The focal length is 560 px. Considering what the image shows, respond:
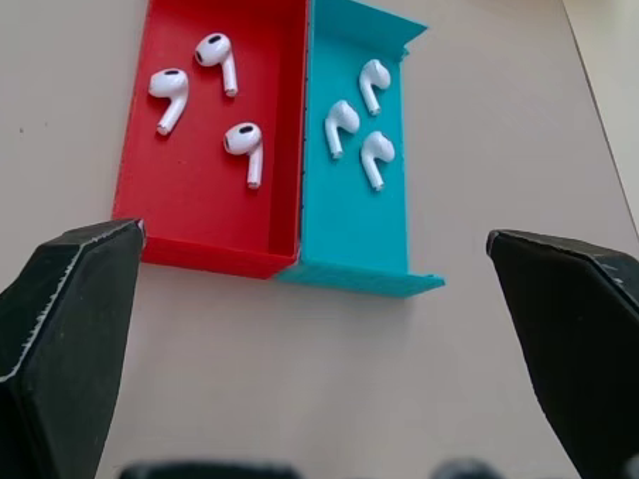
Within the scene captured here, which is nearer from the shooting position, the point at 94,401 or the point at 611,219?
the point at 94,401

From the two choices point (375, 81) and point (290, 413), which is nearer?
point (290, 413)

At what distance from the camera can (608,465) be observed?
0.08m

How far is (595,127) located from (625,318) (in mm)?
367

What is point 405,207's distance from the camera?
0.30 meters

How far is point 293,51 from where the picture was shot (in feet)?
0.90

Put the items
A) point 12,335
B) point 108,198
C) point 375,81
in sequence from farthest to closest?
point 375,81 → point 108,198 → point 12,335

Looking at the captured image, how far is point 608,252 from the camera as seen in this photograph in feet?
0.25

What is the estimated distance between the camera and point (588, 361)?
0.08 meters

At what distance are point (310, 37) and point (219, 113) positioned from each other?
0.06 meters

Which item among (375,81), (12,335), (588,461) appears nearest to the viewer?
(12,335)

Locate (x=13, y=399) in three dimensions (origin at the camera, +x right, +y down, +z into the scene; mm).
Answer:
(-31, 16, 56)

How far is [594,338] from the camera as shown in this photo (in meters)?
0.07

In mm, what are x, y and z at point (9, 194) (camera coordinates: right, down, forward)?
(-126, -18, 219)

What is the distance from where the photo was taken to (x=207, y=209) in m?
0.25

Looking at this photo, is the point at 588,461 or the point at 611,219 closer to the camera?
the point at 588,461

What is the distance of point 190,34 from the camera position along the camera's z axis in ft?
0.89

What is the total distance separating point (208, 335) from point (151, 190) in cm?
6.8

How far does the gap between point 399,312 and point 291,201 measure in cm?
8.0

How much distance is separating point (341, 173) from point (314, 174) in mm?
15

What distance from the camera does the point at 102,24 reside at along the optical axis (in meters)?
0.26

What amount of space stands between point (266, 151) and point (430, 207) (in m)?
0.10

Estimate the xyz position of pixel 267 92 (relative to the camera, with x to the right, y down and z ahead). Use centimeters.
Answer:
(-2.6, -7.5, 28.2)
